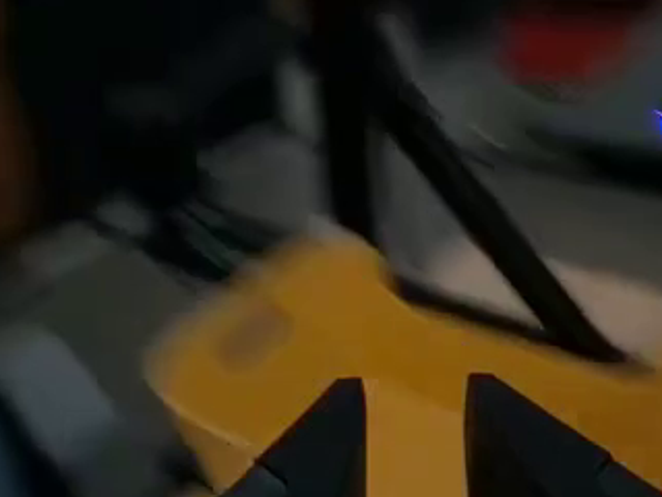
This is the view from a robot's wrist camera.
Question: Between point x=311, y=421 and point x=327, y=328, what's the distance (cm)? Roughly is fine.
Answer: It comes to 38 cm.

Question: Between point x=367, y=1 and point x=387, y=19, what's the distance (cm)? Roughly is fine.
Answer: It comes to 2 cm.

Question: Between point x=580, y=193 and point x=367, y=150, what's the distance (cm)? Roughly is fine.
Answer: It comes to 37 cm.

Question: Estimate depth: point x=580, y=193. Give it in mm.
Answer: Somewhere near 722 mm.

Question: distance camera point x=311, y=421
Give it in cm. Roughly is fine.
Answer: Roughly 9 cm.

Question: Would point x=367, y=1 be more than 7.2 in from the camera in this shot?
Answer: yes

